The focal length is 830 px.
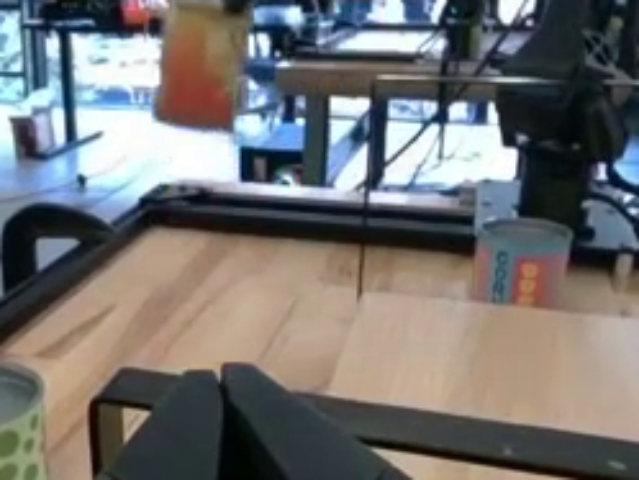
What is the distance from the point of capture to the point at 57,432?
443 millimetres

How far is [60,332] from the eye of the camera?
0.567 meters

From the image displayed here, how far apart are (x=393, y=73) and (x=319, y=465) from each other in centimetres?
192.3

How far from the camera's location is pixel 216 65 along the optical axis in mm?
606

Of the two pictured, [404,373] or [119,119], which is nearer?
[404,373]

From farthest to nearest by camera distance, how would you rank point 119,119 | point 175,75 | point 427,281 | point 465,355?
point 119,119, point 427,281, point 175,75, point 465,355

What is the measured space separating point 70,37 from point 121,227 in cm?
397.8

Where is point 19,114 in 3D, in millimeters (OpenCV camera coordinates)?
(-1598, -677, 4242)

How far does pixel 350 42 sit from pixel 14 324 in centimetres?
191.8

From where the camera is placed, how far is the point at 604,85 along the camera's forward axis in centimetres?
71.3

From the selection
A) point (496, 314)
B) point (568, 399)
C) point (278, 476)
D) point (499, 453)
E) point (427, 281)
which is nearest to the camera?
point (278, 476)

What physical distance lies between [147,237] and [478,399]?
0.423 meters

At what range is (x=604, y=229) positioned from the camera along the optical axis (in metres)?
0.770

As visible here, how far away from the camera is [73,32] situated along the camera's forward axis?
409.0 centimetres

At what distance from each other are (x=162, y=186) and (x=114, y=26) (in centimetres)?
336.9

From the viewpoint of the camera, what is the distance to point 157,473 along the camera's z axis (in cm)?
7.2

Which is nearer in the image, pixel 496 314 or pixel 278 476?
pixel 278 476

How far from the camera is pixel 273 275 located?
690 millimetres

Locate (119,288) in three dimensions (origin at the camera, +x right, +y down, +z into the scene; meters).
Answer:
(-0.160, 0.039, 0.647)

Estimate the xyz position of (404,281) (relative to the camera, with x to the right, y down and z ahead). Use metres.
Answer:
(0.063, 0.033, 0.700)

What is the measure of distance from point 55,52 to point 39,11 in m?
0.499

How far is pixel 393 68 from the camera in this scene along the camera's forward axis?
6.581 ft

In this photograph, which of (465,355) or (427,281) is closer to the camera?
(465,355)
